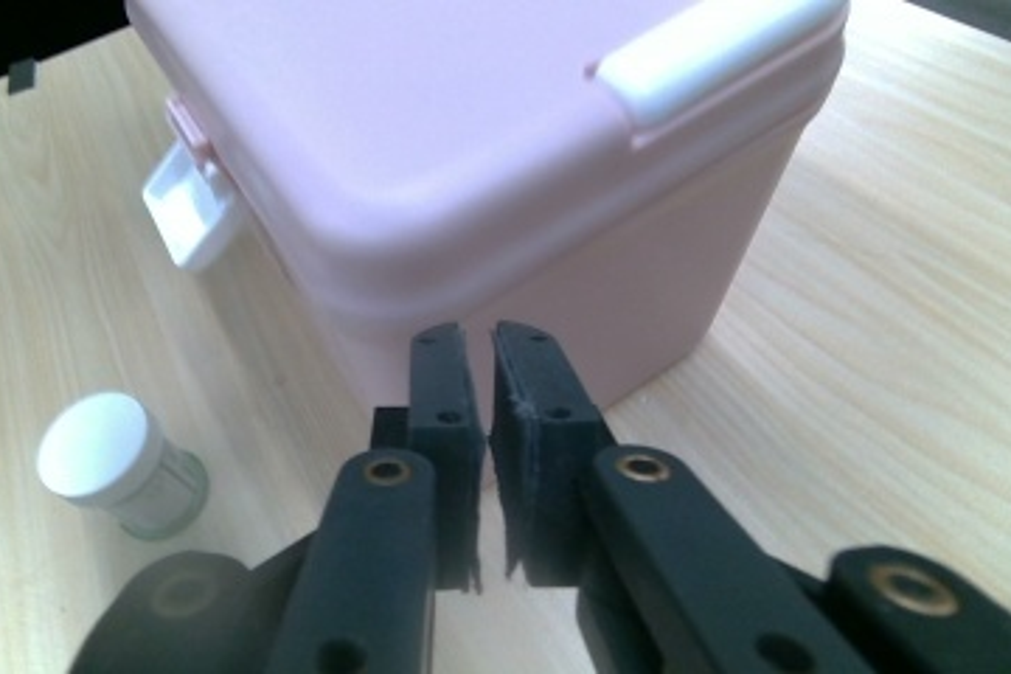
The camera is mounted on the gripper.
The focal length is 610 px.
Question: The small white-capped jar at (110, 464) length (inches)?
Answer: 2.5

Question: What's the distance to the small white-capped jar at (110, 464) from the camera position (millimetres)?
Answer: 210

